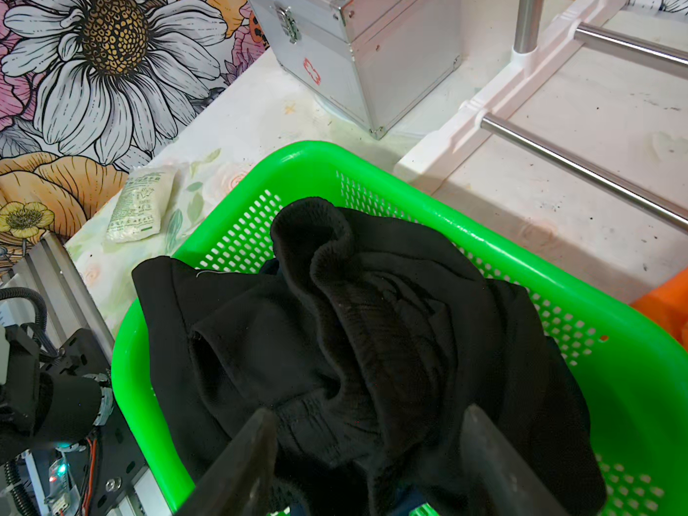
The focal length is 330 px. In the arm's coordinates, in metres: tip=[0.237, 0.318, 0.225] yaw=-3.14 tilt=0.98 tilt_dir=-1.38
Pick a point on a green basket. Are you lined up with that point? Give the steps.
Green basket: at (659, 422)
Going straight down, the gripper lands at: (414, 424)
Offset right in the picture ≈ 0.131 m
Offset up in the picture ≈ 0.003 m
Picture right, in the arm's axes = (cos(yaw), sin(yaw)) = (cos(-3.14), sin(-3.14)) = (-1.000, -0.002)
Picture up, in the arm's axes = (-sin(yaw), cos(yaw)) = (0.002, -1.000)
Move = offset right * picture right + offset up * picture up = 0.131 * (-1.000, -0.002) + 0.003 * (0.002, -1.000) = (-0.131, -0.003) m
Goal = tip + move = (0.237, 0.318) + (-0.131, -0.003) = (0.106, 0.315) m
Length of the move = sqrt((-0.131)^2 + (-0.003)^2) = 0.131 m
Lined up (within 0.02 m)? 0.131 >= 0.02, so no
